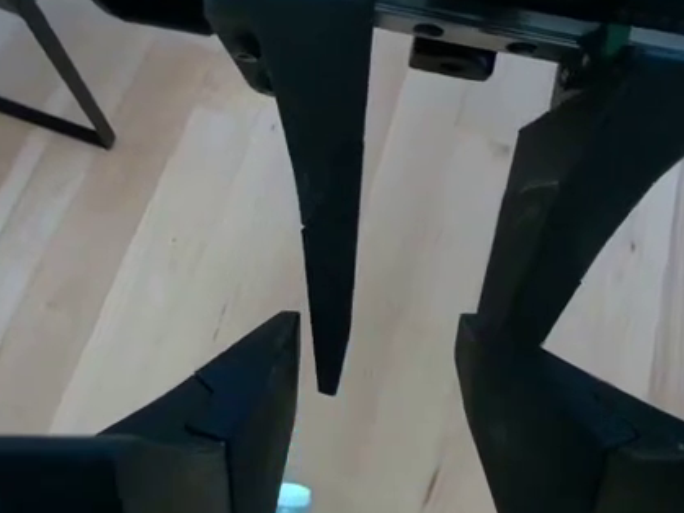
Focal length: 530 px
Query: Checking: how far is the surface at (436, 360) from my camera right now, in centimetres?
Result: Roughly 36.3 centimetres.
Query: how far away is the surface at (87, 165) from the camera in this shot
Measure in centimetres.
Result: That's 35.9 centimetres.
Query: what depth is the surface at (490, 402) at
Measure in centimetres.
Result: Roughly 8.9 centimetres.
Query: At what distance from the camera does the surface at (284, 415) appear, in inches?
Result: Around 3.5 inches.
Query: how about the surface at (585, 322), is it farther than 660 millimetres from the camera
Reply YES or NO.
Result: NO
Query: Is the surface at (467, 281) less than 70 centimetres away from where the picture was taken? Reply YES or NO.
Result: YES
